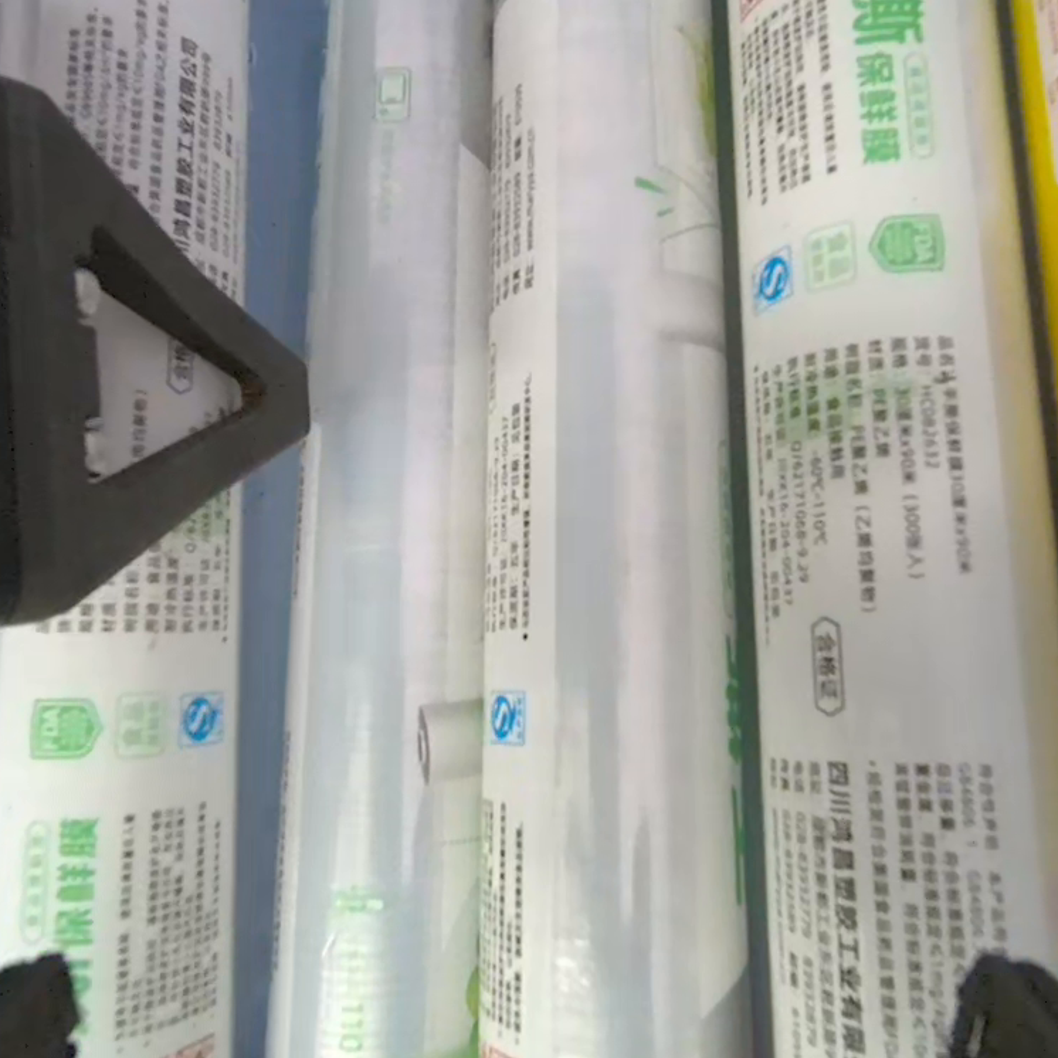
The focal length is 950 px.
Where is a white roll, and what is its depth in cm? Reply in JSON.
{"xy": [609, 776], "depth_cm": 15.6}
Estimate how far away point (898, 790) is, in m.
0.138
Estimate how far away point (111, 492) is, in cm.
13.1
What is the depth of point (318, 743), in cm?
19.0
